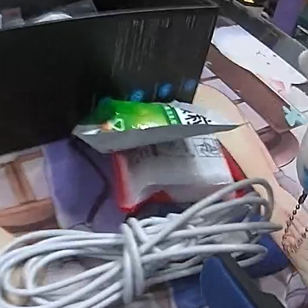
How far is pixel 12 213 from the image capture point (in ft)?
0.500

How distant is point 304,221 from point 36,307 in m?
0.154

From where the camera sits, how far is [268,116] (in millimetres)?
260

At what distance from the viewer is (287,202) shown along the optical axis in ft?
0.658

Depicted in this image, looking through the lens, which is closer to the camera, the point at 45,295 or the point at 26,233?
the point at 45,295

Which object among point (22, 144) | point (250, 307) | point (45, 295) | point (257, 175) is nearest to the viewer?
point (250, 307)

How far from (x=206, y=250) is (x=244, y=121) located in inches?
5.10

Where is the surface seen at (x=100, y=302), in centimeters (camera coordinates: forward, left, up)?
(12.6, 1.8, -5.6)

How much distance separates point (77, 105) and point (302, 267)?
0.148 metres

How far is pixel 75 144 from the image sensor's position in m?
0.194

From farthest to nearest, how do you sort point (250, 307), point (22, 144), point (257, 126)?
point (257, 126) → point (22, 144) → point (250, 307)

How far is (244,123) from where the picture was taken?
0.245 metres

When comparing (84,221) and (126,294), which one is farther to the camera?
(84,221)

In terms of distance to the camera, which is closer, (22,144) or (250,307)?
(250,307)

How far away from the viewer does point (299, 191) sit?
8.25 inches

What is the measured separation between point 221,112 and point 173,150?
0.091 meters

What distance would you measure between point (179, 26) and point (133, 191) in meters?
0.095

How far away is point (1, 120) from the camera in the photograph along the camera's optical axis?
0.158 metres

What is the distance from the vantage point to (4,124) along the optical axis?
0.160 meters

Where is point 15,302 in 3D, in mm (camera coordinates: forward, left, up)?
(122, 51, -59)

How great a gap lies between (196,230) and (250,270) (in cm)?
4.3

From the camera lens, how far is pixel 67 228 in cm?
15.4

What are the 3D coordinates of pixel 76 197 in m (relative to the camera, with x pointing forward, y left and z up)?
(0.168, 0.037, -0.021)
